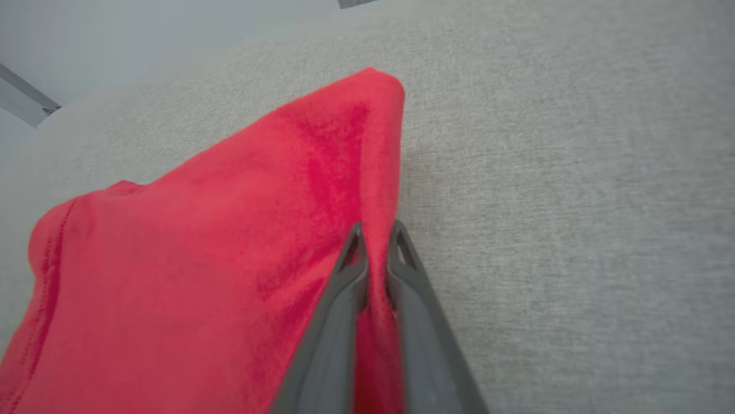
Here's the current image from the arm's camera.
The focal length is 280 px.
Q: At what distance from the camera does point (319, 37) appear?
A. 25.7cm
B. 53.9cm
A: A.
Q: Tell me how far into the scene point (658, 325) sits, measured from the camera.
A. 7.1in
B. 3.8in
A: B.
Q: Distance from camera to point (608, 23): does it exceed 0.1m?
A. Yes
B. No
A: A.
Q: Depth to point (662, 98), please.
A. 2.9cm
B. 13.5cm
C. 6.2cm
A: B.
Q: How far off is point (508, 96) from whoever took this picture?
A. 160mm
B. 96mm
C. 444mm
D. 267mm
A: A.
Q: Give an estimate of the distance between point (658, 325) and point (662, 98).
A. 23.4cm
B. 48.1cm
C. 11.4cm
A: C.
